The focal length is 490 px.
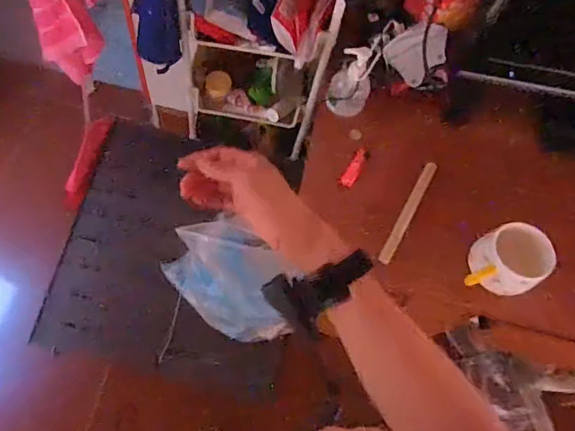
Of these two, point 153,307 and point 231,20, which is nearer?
point 231,20

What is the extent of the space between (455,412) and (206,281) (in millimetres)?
492

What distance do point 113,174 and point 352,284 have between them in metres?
0.77

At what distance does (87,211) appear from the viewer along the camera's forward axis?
1017 millimetres

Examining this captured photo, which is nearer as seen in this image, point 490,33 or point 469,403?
point 469,403

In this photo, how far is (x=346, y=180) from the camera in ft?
2.77

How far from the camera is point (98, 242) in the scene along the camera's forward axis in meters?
1.02

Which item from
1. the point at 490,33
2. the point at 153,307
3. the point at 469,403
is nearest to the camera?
the point at 469,403

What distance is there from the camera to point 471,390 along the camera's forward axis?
452mm

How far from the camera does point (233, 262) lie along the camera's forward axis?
820 millimetres

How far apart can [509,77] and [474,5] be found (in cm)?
13.7

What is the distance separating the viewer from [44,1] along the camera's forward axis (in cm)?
82.9

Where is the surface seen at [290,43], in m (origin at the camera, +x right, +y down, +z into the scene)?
(0.003, -0.314, 0.885)

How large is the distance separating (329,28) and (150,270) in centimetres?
63.3

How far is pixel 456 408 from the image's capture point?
447 mm

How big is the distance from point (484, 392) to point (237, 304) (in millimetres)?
923

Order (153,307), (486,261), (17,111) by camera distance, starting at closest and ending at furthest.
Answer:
1. (486,261)
2. (153,307)
3. (17,111)

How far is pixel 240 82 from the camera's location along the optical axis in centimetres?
113.4

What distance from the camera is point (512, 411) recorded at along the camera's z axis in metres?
1.48

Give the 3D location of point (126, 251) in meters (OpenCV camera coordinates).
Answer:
(-0.363, 0.080, 1.059)

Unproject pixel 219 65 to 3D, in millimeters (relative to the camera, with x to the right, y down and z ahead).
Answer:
(-163, -358, 1130)

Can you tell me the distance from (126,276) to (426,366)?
0.76 metres

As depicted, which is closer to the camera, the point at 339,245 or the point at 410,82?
the point at 339,245
